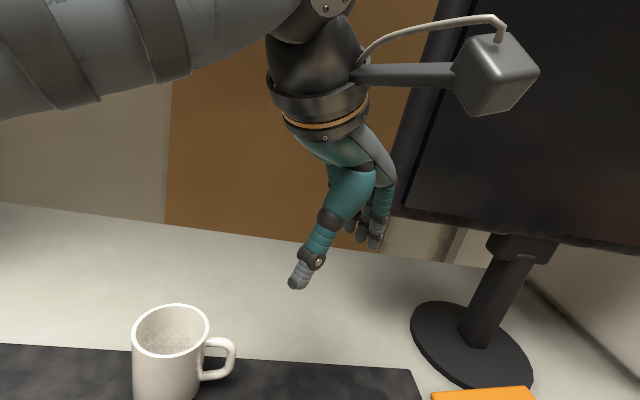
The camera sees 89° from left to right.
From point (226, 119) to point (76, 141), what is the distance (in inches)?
23.23

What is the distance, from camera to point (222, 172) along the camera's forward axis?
120.6cm

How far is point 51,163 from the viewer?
123.7cm

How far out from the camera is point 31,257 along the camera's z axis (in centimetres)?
57.0

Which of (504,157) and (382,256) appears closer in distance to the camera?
(504,157)

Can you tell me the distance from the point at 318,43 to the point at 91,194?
4.788 ft

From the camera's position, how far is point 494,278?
21.68 inches

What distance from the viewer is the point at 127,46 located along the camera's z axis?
0.385ft

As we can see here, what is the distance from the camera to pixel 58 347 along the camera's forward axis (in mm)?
419

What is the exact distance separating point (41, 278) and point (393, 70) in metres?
0.642

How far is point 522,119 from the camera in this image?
1.335ft

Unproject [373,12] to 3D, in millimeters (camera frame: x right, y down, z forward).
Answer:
(172, -601, 1051)

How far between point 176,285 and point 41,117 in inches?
40.92

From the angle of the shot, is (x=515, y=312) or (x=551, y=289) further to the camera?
(x=551, y=289)

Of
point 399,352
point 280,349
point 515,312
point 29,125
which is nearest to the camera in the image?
point 280,349

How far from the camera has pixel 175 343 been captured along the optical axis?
42.4cm

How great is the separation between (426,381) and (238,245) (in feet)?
1.515

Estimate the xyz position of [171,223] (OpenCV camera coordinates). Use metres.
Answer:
(-0.573, 0.091, 1.264)

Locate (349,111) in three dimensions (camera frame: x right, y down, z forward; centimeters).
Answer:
(1.8, -5.3, 19.8)

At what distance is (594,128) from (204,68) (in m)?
1.022

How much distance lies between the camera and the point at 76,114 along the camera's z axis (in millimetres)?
1179

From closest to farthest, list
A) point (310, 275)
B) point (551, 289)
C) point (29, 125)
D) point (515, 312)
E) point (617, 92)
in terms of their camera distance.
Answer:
point (310, 275)
point (617, 92)
point (515, 312)
point (551, 289)
point (29, 125)

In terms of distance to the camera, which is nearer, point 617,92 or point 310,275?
point 310,275
